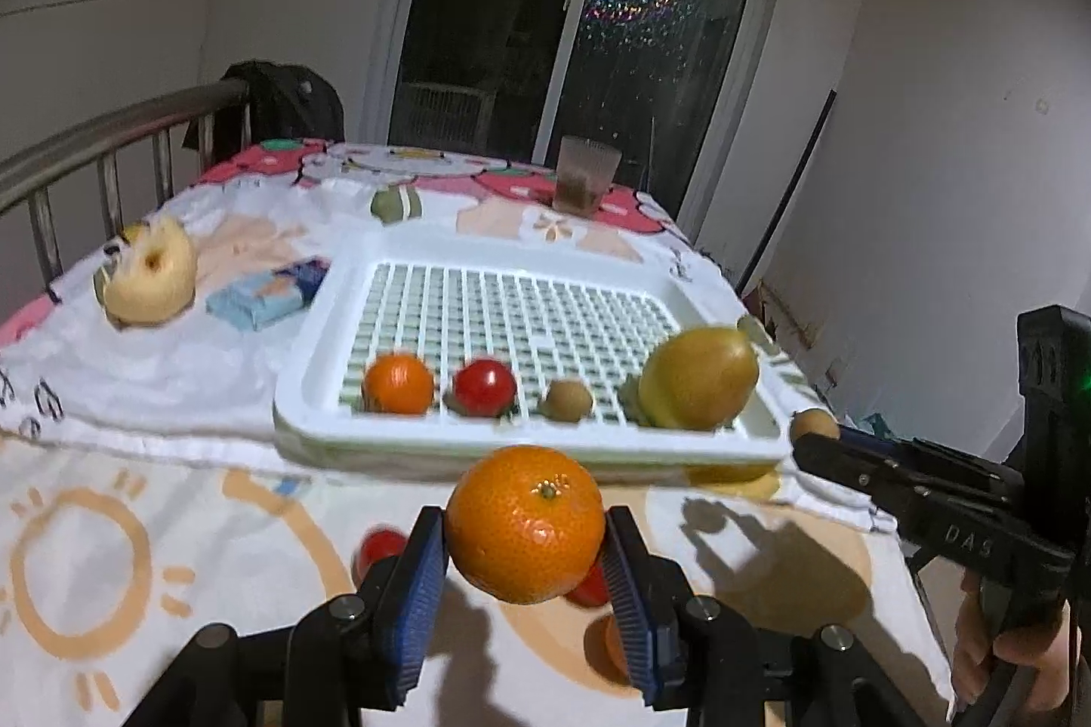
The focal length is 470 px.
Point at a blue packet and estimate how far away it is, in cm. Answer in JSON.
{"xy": [268, 295], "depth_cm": 29.6}
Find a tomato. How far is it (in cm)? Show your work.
Location: (483, 387)
Endpoints: (451, 388), (516, 388)
Size in pixels = 516 − 451 = 65 px
Physical size ≈ 3.6 cm
Depth = focal length × physical size ÷ size in pixels = 470 × 3.6 ÷ 65 = 26.0 cm
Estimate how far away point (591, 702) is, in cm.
16.3
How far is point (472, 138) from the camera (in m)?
1.932
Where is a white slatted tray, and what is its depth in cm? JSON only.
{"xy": [395, 435], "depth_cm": 20.5}
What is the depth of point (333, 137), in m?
0.898
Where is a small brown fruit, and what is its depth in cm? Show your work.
Location: (568, 401)
Endpoints: (545, 399), (592, 402)
Size in pixels = √((592 − 545)² + (402 − 399)²) = 47 px
Physical size ≈ 2.7 cm
Depth = focal length × physical size ÷ size in pixels = 470 × 2.7 ÷ 47 = 27.0 cm
